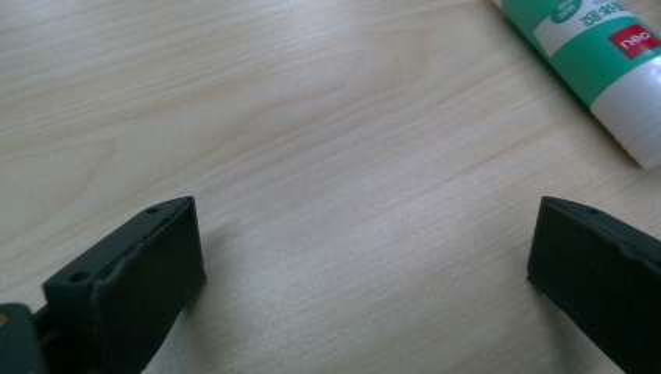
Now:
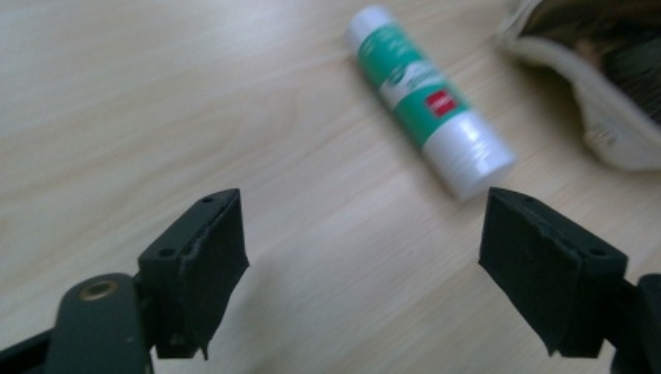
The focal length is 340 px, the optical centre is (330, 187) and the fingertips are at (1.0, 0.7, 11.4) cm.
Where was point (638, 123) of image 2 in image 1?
out of view
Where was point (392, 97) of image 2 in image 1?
[554, 38]
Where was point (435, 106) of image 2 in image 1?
[627, 45]
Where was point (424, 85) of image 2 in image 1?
[613, 16]
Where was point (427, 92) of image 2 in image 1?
[618, 26]
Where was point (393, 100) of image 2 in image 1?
[555, 42]
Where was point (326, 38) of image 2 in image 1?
out of view
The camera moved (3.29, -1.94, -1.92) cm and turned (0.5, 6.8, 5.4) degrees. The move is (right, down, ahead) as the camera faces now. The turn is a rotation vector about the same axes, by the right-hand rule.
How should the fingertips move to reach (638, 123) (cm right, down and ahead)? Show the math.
In image 1: out of view, so can't triangulate
Depth by eye ≈ 12.3 cm
Right of the camera ≈ 11.3 cm
Down from the camera ≈ -2.3 cm
From the fingertips = (right, down, depth) − fingertips = (11.3, -2.3, 12.3) − (1.0, 0.7, 11.4) = (10.3, -3.0, 0.9) cm
Would closing now pinch that exact spot? no
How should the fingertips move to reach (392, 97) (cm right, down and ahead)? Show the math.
In image 1: (554, 38)
Lens distortion: small
Corrected for the turn = (554, 38) rotated by (-0.5, -6.8, -5.4) degrees = (486, 34)
Parallax in x = 486 − 392 = 94 px
Pixels from centre = 486 − 330 = 156 px
Depth = (focal length × move right − pixels from centre × move ahead) ÷ parallax = (340 × 3.29 − 156 × (-1.92)) ÷ 94 = (1118.6 − (-299.52)) ÷ 94 = 1418.12 ÷ 94 = 15.1 cm
Right of the camera = (x − centre x) × depth ÷ focal length = (392 − 330) × 15.1 ÷ 340 = 2.8 cm
Down from the camera = (y − centre y) × depth ÷ focal length = (97 − 187) × 15.1 ÷ 340 = -4.0 cm
From the fingertips = (right, down, depth) − fingertips = (2.8, -4.0, 15.1) − (1.0, 0.7, 11.4) = (1.8, -4.7, 3.7) cm
Would closing now pinch that exact spot? no
